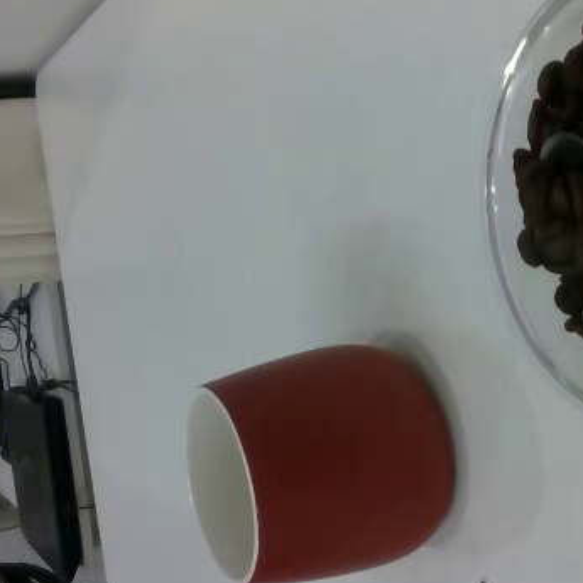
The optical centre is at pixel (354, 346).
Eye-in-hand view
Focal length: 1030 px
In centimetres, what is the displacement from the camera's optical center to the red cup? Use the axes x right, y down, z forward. (-1.3, 3.9, 37.9)
